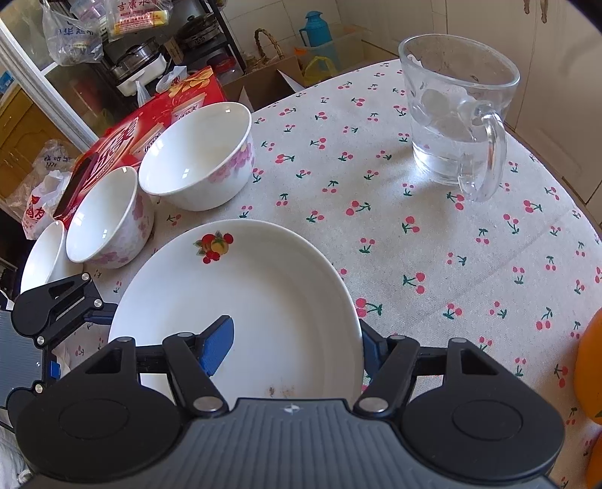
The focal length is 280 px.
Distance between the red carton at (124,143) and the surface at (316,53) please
1.147 m
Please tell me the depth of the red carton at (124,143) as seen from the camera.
0.450 m
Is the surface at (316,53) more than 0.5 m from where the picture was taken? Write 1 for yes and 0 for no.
1
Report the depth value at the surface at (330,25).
1.198 m
